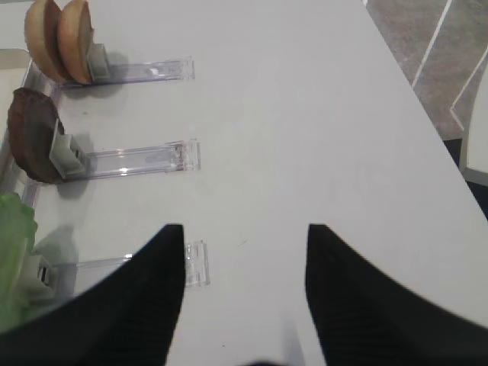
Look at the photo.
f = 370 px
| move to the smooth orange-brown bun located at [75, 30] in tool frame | Left: 18.2 cm, up: 6.0 cm and forward: 32.9 cm. |
